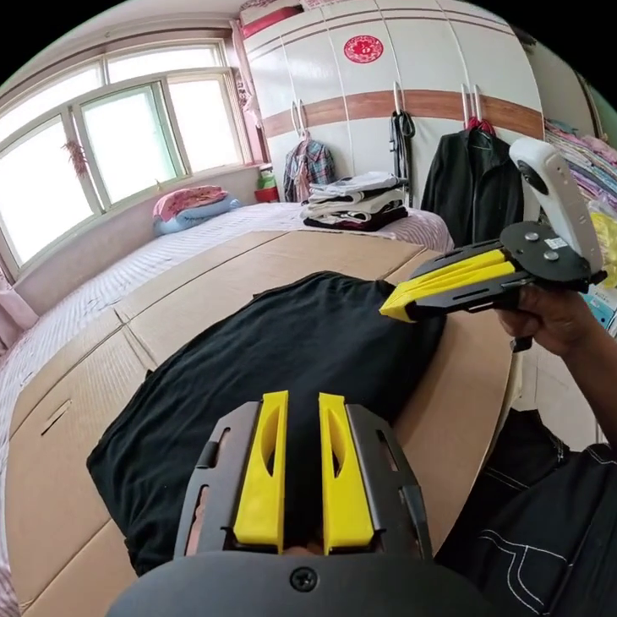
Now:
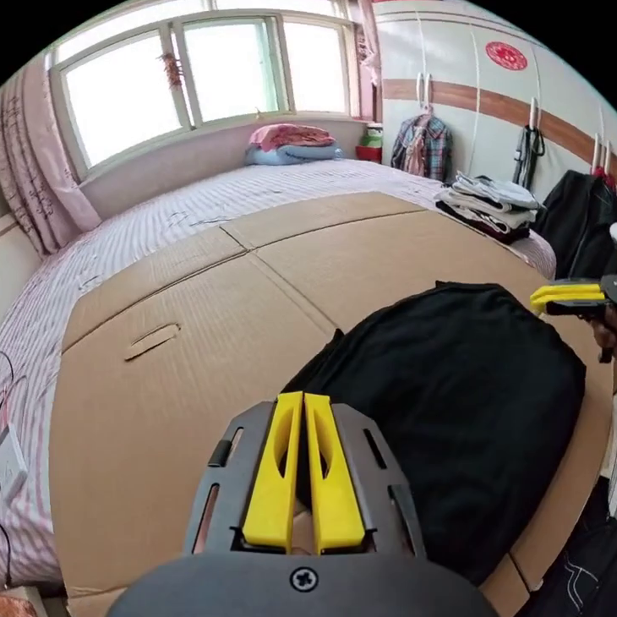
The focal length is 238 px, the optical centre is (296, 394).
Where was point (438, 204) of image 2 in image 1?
[305, 221]
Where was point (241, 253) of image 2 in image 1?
[118, 329]
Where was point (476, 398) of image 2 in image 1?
[261, 387]
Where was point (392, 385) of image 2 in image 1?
[180, 401]
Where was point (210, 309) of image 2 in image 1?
[89, 381]
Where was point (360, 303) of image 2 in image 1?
[184, 342]
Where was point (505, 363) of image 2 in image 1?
[309, 342]
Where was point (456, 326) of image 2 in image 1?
[259, 328]
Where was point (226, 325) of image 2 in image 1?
[95, 391]
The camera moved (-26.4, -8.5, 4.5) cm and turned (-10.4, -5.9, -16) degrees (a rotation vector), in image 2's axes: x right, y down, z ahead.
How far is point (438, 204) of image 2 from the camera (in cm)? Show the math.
Same point in image 1: (305, 221)
Lens distortion: too large to triangulate
Estimated depth ≈ 80.5 cm
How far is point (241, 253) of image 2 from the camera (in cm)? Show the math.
Same point in image 1: (118, 329)
Lens distortion: too large to triangulate
Estimated depth ≈ 57.5 cm
